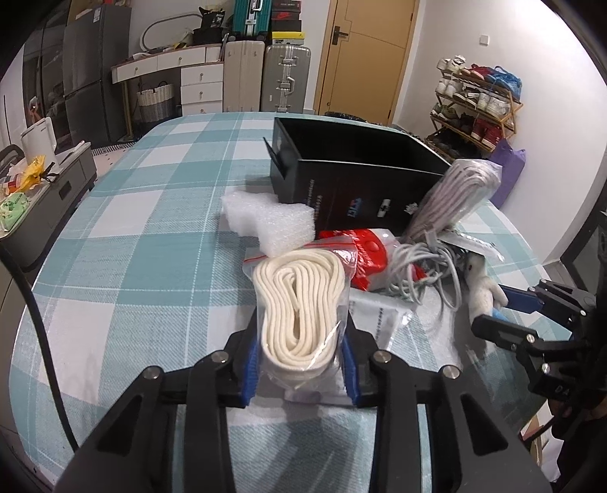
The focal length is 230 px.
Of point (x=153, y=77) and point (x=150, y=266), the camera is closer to point (x=150, y=266).
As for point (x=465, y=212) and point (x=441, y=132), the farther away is point (x=441, y=132).
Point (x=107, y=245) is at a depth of 16 centimetres.
